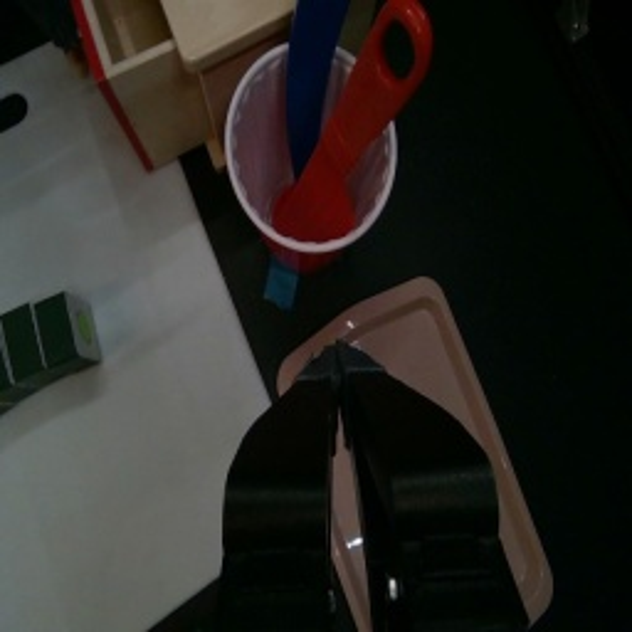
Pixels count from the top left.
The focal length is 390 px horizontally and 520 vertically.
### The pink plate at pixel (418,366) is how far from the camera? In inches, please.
12.7 inches

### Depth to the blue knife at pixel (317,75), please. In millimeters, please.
229 millimeters

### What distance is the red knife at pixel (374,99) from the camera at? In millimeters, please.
169 millimeters

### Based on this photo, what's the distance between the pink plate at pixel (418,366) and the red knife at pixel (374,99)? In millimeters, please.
193 millimeters

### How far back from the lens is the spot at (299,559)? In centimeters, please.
7.0 centimeters

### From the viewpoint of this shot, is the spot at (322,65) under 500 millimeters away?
yes

